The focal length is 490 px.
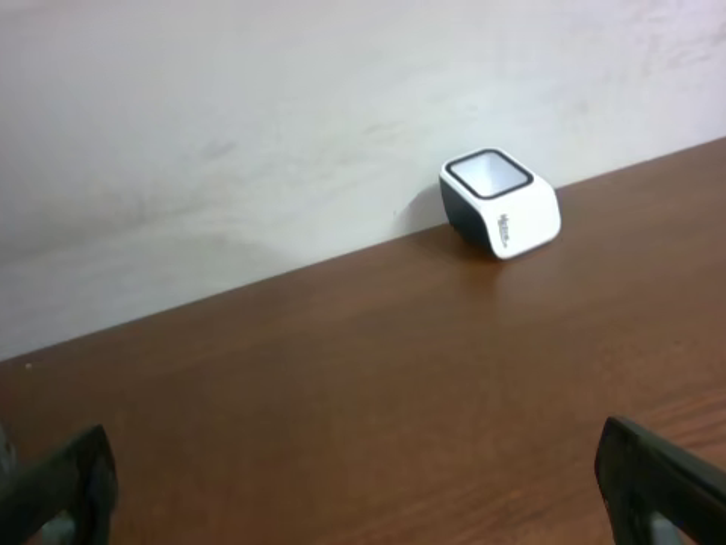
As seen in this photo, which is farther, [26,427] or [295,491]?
[26,427]

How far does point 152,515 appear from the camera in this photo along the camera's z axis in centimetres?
34.9

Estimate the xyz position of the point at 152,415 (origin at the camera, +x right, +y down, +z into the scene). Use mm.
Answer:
(-196, 133, 451)

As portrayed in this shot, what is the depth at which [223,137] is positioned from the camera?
576 millimetres

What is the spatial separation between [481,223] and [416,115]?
16.9 centimetres

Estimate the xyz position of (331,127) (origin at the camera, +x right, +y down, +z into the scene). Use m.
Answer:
(-0.038, -0.174, 0.593)

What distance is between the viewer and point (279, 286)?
0.621 m

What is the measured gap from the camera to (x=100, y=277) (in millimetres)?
617

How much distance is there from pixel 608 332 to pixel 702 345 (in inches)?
2.49

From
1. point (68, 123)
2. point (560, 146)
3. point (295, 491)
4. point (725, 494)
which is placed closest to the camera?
point (725, 494)

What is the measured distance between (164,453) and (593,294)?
0.398 m

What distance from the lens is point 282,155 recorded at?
1.953ft

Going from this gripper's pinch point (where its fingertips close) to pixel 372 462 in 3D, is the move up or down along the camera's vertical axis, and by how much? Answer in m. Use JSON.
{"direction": "down", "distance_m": 0.099}

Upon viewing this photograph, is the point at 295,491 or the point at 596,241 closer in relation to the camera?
the point at 295,491

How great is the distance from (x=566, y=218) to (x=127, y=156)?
20.55 inches

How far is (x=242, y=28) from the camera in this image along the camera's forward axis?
534 mm

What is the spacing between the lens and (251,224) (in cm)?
62.3

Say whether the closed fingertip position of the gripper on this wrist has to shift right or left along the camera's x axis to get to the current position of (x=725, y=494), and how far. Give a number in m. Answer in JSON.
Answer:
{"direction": "right", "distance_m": 0.050}

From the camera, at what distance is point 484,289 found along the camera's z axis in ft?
1.632

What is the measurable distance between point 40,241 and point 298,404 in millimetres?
407

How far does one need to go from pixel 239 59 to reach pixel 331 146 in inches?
5.56

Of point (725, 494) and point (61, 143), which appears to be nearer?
point (725, 494)

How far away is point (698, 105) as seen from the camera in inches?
26.02

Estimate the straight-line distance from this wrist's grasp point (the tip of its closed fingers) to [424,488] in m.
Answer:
0.245

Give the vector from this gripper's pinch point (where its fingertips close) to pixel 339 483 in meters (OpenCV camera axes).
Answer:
(-0.014, 0.109, 0.237)

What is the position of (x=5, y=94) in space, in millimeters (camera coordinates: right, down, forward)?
(-386, -192, 521)

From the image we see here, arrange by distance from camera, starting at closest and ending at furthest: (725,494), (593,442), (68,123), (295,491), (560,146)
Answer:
(725,494) < (593,442) < (295,491) < (68,123) < (560,146)
